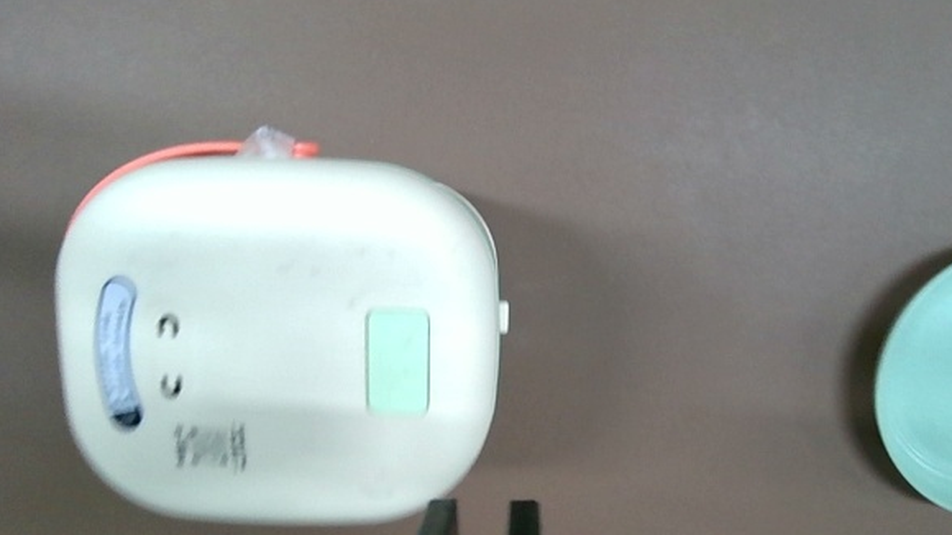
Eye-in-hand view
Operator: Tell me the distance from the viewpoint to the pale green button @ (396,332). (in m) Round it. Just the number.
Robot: 0.26
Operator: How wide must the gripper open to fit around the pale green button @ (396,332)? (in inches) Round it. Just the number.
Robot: 1
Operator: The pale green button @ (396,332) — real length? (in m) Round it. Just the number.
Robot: 0.04
